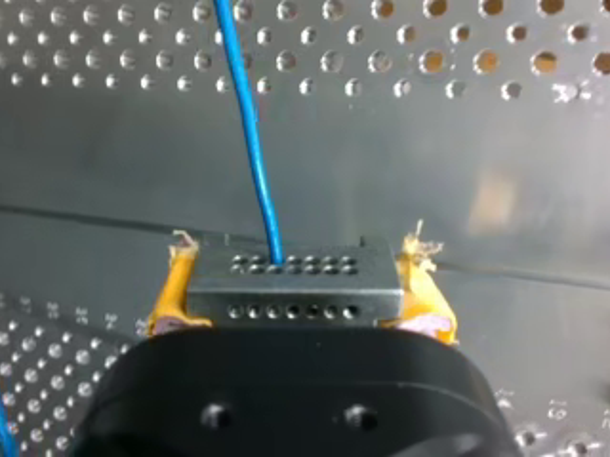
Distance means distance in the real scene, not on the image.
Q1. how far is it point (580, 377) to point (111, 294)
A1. 22.4 centimetres

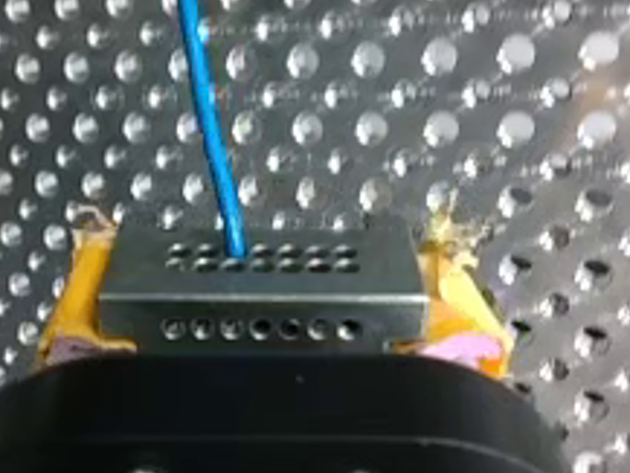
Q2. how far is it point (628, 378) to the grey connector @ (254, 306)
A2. 17.2 centimetres

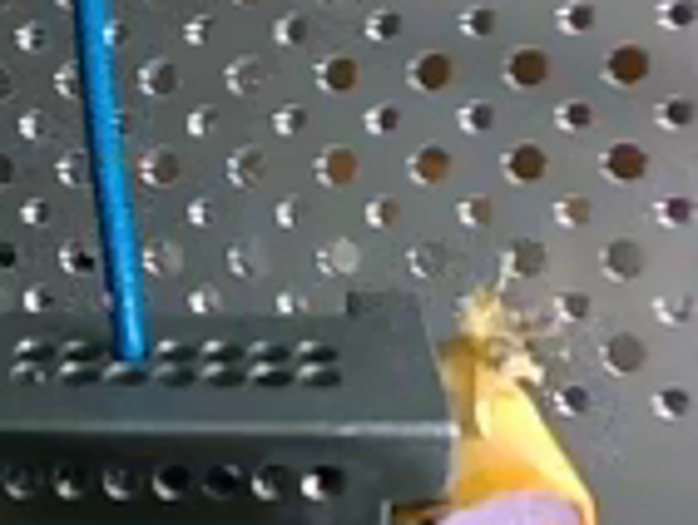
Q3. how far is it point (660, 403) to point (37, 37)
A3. 15.9 centimetres

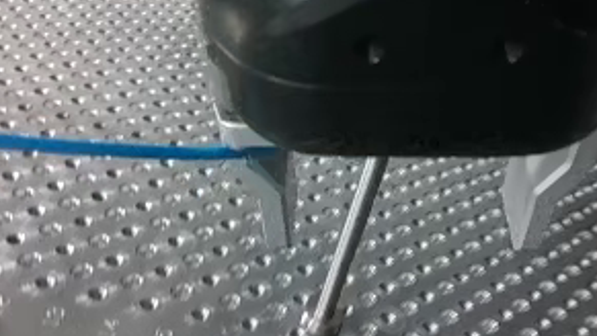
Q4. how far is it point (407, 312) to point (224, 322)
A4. 8.6 centimetres

